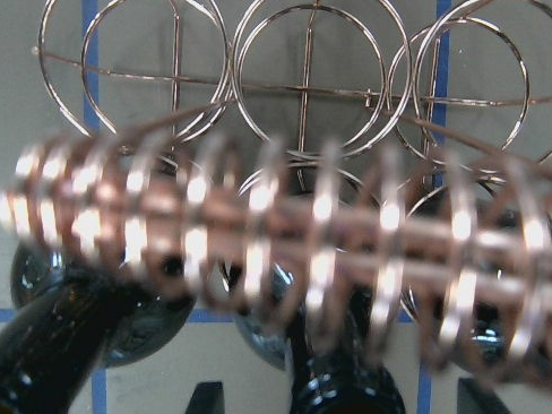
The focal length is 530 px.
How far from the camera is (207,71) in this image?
0.35m

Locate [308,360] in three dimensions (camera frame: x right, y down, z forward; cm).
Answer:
(0.9, 4.1, 14.0)

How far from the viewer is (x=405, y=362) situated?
0.38 meters

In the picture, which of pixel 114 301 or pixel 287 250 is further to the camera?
pixel 114 301

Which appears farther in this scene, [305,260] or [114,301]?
[114,301]

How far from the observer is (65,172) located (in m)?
0.16

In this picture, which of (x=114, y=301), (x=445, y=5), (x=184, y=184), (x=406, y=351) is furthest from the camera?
(x=406, y=351)

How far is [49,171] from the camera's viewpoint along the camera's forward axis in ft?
0.51

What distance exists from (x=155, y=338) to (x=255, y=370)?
0.19 m

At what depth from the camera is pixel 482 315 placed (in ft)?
0.68

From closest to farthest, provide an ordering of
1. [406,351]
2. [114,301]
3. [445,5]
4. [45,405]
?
1. [45,405]
2. [114,301]
3. [445,5]
4. [406,351]

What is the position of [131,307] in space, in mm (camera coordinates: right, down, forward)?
(-50, 35, 186)

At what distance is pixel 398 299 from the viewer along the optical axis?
0.13m

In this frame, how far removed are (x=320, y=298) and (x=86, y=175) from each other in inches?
2.95

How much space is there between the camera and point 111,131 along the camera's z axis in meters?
0.36

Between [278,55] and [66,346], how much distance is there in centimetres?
26.3

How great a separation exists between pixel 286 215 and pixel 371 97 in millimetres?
246

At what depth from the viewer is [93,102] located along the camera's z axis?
351mm

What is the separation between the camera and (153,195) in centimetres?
14.4

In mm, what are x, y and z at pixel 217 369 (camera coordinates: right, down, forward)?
(-42, 117, 382)

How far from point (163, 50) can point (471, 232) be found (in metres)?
0.28

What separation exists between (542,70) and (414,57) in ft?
0.30

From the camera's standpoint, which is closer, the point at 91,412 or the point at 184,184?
the point at 184,184
